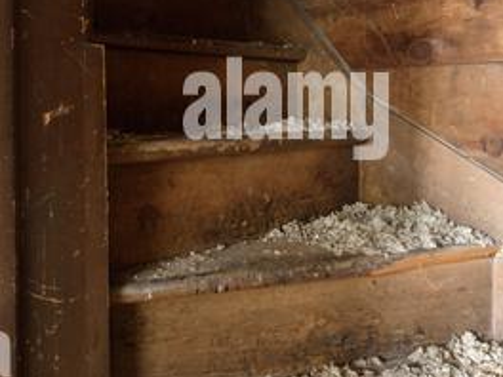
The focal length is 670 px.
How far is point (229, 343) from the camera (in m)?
1.240
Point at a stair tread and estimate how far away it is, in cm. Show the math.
Position in the image: (273, 269)
Opposite edges: (113, 280), (494, 250)
Span in the image = √((494 − 113)² + (280 − 250)²) = 382 px
Actual span ≈ 72.6 cm
Depth = focal length × actual span ÷ span in the image = 670 × 72.6 ÷ 382 = 127.3 cm
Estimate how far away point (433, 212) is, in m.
1.574
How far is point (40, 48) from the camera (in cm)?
105.8
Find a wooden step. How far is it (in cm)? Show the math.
Position in the image: (284, 313)
Opposite edges: (113, 336), (490, 282)
Span in the image = √((490 − 113)² + (336 − 282)²) = 381 px
Actual span ≈ 72.4 cm
Depth = focal length × actual span ÷ span in the image = 670 × 72.4 ÷ 381 = 127.3 cm
